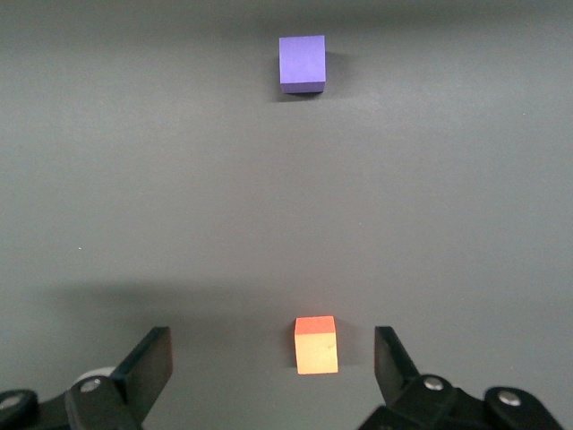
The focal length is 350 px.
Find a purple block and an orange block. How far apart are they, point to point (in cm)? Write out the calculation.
Purple block: pixel (302, 62), depth ≈ 46.4 cm
Orange block: pixel (316, 345), depth ≈ 50.9 cm
Gap across the image ≈ 39.7 cm
Depth gap = 50.9 - 46.4 = 4.5 cm
Total distance = sqrt(gap across the image^2 + depth gap^2) = sqrt(39.7^2 + 4.5^2) = 40.0 cm
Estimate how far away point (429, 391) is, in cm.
10.1
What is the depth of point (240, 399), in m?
0.590
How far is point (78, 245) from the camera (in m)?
0.574
